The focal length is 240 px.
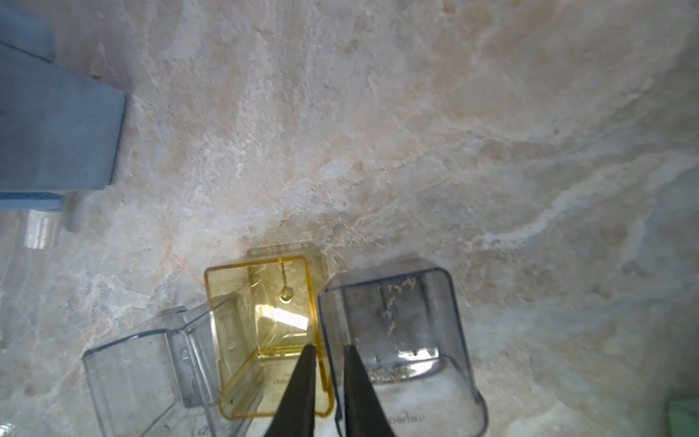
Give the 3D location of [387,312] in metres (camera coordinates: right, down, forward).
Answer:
(0.025, 0.041, 0.116)

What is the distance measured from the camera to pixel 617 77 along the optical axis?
10.0 cm

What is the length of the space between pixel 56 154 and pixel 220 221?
0.072 metres

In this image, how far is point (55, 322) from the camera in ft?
0.487

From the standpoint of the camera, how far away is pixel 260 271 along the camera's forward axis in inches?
4.89

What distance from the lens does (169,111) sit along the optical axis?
12.7cm

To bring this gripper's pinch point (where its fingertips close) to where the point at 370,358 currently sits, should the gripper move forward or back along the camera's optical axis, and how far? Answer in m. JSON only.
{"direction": "forward", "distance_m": 0.023}

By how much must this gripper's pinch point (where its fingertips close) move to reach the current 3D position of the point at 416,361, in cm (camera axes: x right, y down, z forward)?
(3.8, 1.2, 1.9)

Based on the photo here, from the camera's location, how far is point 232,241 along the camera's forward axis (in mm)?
128

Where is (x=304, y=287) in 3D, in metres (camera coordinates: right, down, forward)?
(-0.015, 0.032, 0.120)

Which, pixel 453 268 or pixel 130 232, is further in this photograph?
pixel 130 232

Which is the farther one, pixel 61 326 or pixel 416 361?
pixel 61 326

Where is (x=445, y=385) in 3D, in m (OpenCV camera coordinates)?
(0.052, 0.072, 0.113)

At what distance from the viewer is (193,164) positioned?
0.128 m

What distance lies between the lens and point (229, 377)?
0.363 feet

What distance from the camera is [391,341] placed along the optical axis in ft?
0.382

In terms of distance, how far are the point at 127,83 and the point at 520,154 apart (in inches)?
7.71

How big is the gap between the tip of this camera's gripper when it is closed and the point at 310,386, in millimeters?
24

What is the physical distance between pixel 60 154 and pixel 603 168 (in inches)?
9.31

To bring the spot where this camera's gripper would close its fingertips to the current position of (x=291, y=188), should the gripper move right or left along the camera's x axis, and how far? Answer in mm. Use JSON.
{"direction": "left", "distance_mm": 22}

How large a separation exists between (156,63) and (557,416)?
9.97 inches

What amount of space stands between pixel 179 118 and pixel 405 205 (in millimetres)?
122

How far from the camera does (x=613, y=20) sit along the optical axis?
9.9cm

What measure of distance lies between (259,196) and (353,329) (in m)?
0.077

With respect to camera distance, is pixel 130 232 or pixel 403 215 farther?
pixel 130 232
